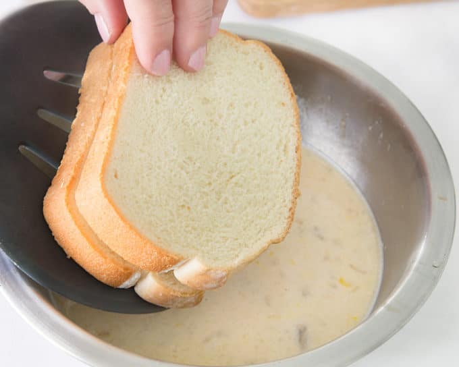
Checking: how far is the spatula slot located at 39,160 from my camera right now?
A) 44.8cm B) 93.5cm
A) 44.8cm

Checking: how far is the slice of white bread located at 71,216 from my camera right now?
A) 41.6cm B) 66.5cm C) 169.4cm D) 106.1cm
A) 41.6cm

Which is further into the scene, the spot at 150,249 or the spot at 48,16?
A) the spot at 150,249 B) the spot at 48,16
B) the spot at 48,16

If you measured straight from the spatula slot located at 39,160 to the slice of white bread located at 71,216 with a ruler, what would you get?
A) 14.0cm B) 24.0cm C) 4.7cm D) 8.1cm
C) 4.7cm

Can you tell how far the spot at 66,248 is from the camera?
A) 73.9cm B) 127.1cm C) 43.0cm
C) 43.0cm

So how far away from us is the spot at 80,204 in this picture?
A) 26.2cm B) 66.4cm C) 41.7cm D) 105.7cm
C) 41.7cm

